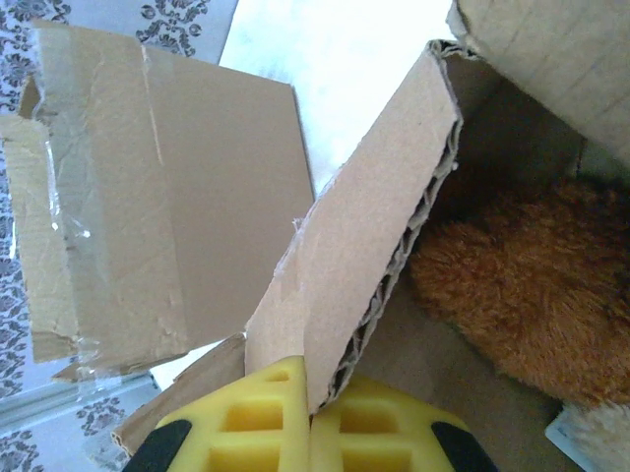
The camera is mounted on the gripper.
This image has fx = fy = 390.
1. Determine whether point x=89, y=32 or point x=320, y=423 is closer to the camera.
point x=320, y=423
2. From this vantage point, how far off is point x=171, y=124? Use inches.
11.4 in
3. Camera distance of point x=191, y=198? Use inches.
11.5 in
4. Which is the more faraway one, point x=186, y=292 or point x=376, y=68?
point x=376, y=68
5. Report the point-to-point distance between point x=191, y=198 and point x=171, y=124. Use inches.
2.2 in
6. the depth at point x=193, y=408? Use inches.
2.7 in
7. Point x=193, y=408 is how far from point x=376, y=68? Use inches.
13.4 in
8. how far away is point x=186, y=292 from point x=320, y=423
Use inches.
9.1 in
